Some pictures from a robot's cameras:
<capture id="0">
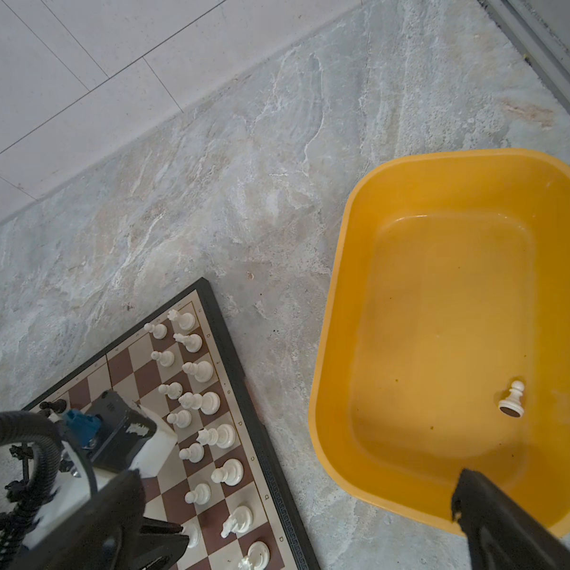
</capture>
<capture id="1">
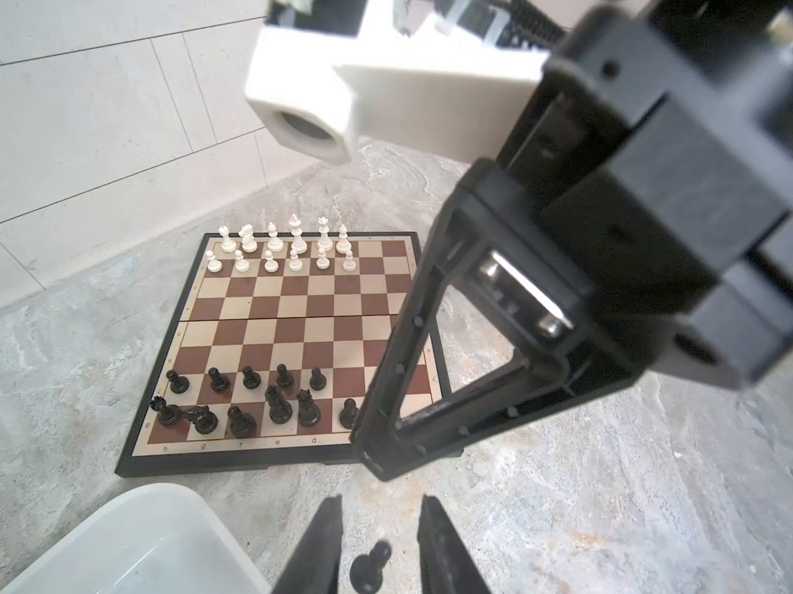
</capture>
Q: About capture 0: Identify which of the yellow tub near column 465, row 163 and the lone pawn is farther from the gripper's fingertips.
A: The yellow tub
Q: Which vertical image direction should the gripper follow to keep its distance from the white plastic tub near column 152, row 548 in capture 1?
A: Up
